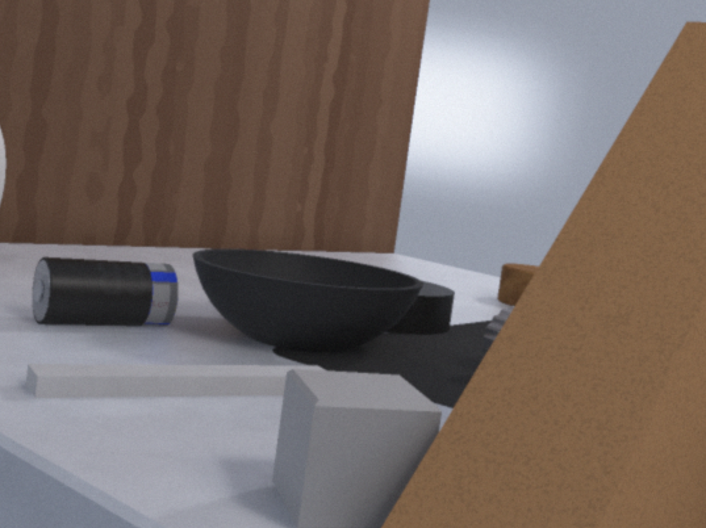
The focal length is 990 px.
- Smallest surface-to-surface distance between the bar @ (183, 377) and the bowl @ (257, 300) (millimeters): 32
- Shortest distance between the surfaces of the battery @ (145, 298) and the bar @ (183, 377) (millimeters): 75
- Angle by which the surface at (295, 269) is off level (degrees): 66
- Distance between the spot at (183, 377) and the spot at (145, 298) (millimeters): 93
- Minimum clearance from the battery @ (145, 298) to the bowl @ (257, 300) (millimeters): 8
